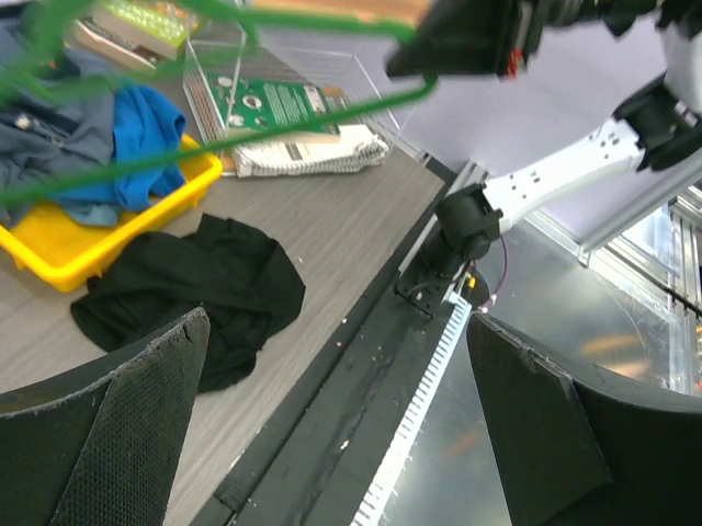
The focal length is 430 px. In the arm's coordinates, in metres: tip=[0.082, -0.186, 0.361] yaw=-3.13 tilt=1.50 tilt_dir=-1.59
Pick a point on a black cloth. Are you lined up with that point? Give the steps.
Black cloth: at (227, 269)
Spot straight below the gripper: (219, 479)
Offset right in the image ≈ -0.031 m
Offset up in the image ≈ 0.208 m
Image right, in the arm's axes = (cos(yaw), sin(yaw)) = (cos(-3.13), sin(-3.13)) = (-1.000, -0.012)
Image up, in the arm's axes = (-sin(yaw), cos(yaw)) = (0.012, -1.000)
Move = offset right × image right + offset up × image up = -0.031 × (-1.000, -0.012) + 0.208 × (0.012, -1.000) = (0.033, -0.208) m
New position = tip + move = (0.082, -0.186) + (0.033, -0.208) = (0.115, -0.394) m
Distance to move = √(0.033² + (-0.208)²) = 0.211 m
Lined up (within 0.02 m)? 0.211 ≥ 0.02, so no
